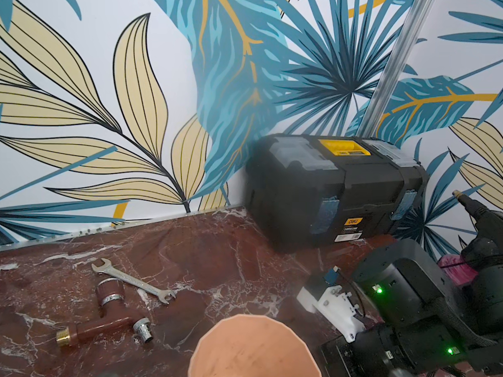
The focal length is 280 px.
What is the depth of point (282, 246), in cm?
59.0
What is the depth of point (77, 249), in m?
0.493
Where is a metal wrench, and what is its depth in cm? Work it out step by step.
Location: (105, 269)
Edges: (101, 265), (168, 296)
Apparent span = sqrt((168 - 101)^2 + (296 - 265)^2) = 74 px
True span: about 12.5 cm
Depth = focal length * true span / apparent span = 280 * 12.5 / 74 = 47.3 cm
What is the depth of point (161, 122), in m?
0.517
